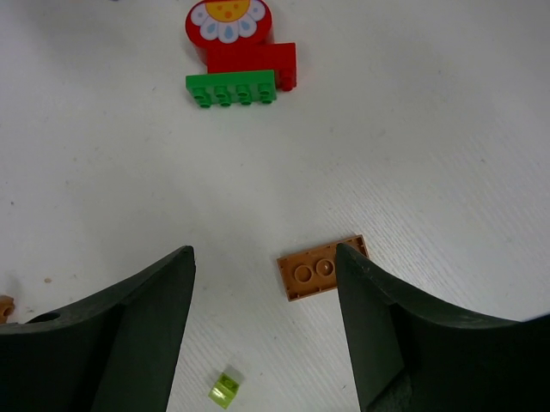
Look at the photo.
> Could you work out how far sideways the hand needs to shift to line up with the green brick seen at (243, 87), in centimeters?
Measured left/right from the fingertips, the green brick seen at (243, 87) sits 1.8 cm left.
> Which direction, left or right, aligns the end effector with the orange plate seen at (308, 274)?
Relative to the end effector, the orange plate seen at (308, 274) falls on the right.
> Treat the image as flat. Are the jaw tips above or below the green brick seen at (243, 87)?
In the image, the jaw tips are below the green brick seen at (243, 87).
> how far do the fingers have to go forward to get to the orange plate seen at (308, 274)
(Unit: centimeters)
Looking down the gripper's axis, the fingertips are behind the orange plate seen at (308, 274) by 4.1 cm.
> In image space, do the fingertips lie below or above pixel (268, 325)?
In the shot, the fingertips are above pixel (268, 325).
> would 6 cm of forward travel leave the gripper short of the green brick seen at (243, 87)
Yes
